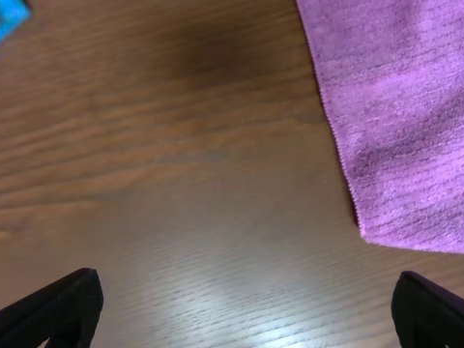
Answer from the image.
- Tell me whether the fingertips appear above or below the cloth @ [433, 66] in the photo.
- Below
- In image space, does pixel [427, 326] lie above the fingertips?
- No
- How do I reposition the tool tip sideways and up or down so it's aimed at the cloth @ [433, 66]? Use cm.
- Right 15.0 cm, then up 4.1 cm
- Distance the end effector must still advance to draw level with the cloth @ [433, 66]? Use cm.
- 18.8 cm
